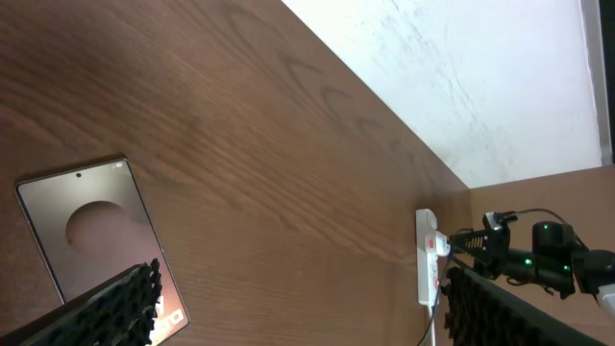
Prompt: Report the point-to-point distance between the point at column 383, row 137 and the point at column 384, row 331. In cm, please. Number only.
Response: 38.4

Prompt: What's the distance from my viewpoint to the point at column 528, row 175 (cm)? Number only.
Response: 98.9

Prompt: I want the one farther from the camera, the point at column 384, row 331 or the point at column 383, row 137.
Response: point at column 383, row 137

Prompt: I need to know which of the point at column 67, row 149 and the point at column 295, row 147 is farther from the camera.
Response: point at column 295, row 147

Prompt: Which one is more distant from the lens: the point at column 378, row 252 or the point at column 5, row 92?
Response: point at column 378, row 252

